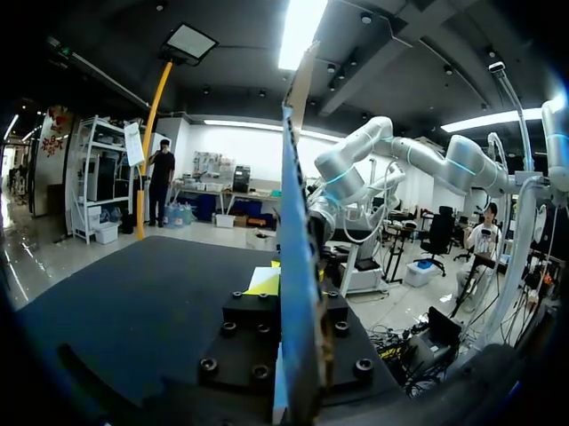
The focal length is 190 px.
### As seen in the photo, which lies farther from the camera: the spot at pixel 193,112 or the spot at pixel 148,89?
the spot at pixel 193,112

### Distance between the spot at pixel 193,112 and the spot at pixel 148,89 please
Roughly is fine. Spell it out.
one hundred fifty-one centimetres

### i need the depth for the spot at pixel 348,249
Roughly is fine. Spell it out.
two hundred twelve centimetres

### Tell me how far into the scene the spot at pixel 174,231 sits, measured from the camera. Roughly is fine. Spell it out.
three hundred three centimetres

